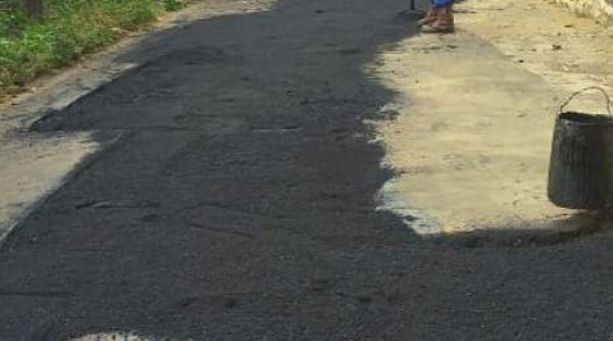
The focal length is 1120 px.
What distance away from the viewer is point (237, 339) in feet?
12.2

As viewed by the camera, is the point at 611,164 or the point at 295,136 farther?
the point at 295,136

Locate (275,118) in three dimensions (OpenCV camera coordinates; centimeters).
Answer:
(-20, -33, 703)

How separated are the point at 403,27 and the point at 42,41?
3541mm

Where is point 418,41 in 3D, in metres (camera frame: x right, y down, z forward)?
(0.99, -1.15, 10.04)

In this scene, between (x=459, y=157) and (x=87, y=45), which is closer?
(x=459, y=157)

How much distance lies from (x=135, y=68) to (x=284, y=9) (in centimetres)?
396

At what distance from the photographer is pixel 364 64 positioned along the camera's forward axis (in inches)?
350

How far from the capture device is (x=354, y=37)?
10.3 metres

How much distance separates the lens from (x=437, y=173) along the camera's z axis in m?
5.77

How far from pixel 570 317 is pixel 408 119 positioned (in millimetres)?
3252

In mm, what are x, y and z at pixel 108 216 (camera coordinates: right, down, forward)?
(-902, 208, 5059)

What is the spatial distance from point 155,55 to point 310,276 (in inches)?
222

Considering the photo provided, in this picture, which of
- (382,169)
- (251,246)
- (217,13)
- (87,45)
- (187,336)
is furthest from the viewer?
(217,13)

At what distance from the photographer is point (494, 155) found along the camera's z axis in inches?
242

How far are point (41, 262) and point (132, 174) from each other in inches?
52.1

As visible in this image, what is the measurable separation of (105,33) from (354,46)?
2481mm

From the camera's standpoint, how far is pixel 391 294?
409 cm

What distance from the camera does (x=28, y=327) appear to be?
3816 millimetres

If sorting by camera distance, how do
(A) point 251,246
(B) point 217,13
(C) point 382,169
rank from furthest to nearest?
(B) point 217,13, (C) point 382,169, (A) point 251,246

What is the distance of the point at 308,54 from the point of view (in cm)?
942

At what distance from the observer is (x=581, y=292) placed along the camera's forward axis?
4.09 metres

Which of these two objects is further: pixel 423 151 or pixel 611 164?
pixel 423 151
